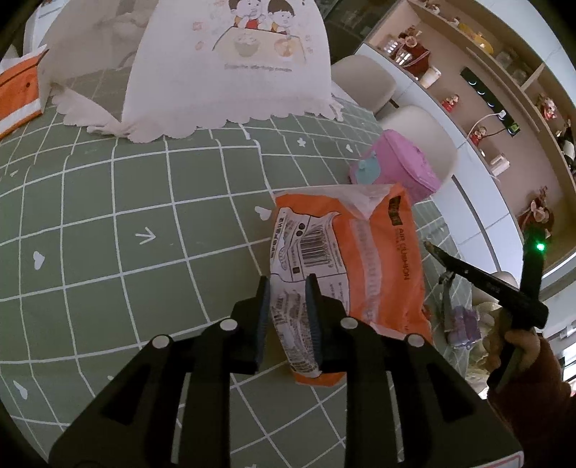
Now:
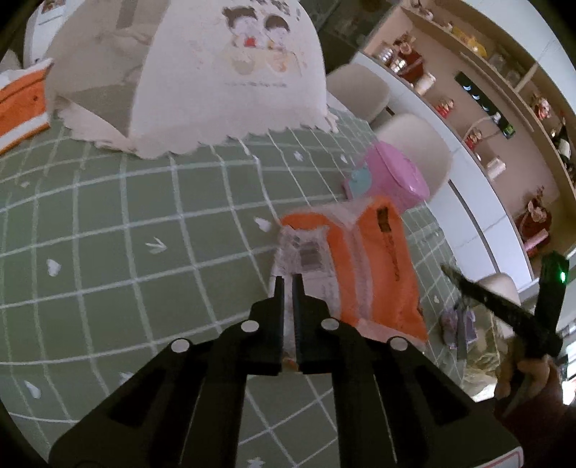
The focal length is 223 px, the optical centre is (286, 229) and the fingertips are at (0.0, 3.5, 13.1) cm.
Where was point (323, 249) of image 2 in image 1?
[330, 240]
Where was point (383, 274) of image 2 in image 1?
[392, 271]
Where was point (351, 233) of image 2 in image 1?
[360, 223]
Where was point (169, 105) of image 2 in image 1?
[165, 87]
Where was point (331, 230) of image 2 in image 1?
[337, 218]
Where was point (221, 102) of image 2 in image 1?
[221, 84]
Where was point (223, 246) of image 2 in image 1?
[217, 236]
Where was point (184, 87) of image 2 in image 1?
[182, 69]
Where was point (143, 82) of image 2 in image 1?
[136, 65]
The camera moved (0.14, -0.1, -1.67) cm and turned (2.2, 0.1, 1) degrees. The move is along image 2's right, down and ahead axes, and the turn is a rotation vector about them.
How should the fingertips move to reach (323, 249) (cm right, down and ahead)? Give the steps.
Match in image 1: (330, 240)
Lens distortion: small
Corrected for the turn = (330, 240) rotated by (-2.2, -0.1, -1) degrees = (330, 248)
Disparity in x = 330 - 323 = 7 px, too small to triangulate
Depth ~ 17.7 cm
Right of the camera = (x - centre x) * depth / focal length = (323 - 286) * 17.7 / 223 = 2.9 cm
Down from the camera = (y - centre y) * depth / focal length = (249 - 229) * 17.7 / 223 = 1.6 cm
Offset = (right, down, depth) - fingertips = (2.9, 1.6, 17.7) - (0.0, 3.5, 13.1) = (2.9, -1.9, 4.6) cm
Between the fingers? no
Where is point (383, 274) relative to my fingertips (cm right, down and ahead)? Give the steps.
Match in image 1: (392, 271)
Lens distortion: too large to triangulate
Depth ~ 16.9 cm
Right of the camera ~ 8.1 cm
Down from the camera ~ 3.7 cm
Offset = (right, down, depth) - fingertips = (8.1, 3.7, 16.9) - (0.0, 3.5, 13.1) = (8.1, 0.2, 3.8) cm
Between the fingers? no
